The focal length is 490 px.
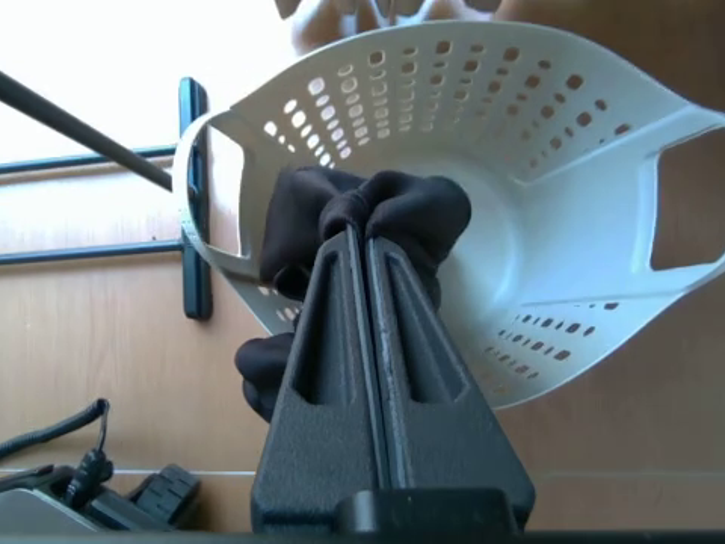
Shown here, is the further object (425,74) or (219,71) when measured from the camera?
(219,71)

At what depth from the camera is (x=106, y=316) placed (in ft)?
2.699

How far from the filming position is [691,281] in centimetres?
42.0

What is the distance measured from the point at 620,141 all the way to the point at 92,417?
30.16 inches

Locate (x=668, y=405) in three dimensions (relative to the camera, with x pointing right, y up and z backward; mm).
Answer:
(470, -206, -790)

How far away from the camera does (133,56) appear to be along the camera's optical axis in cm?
86.0

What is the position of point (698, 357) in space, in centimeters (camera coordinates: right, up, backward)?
(51.9, -13.2, -79.7)

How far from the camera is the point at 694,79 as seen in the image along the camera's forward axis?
0.839 meters

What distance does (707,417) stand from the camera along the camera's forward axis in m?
0.787

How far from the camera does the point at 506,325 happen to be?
70.0 centimetres

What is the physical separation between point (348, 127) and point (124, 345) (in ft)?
1.749

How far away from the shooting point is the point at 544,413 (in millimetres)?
791

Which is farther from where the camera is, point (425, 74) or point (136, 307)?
point (136, 307)

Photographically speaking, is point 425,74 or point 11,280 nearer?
point 425,74

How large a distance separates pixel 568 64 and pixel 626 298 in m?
0.246

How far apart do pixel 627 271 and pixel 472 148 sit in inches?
12.37

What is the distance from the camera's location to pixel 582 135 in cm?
59.0

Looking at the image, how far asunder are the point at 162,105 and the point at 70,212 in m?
0.256

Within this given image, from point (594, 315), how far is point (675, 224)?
408 millimetres

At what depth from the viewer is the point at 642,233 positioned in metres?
0.513

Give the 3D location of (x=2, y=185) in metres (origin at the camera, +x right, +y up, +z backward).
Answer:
(-0.668, 0.162, -0.850)
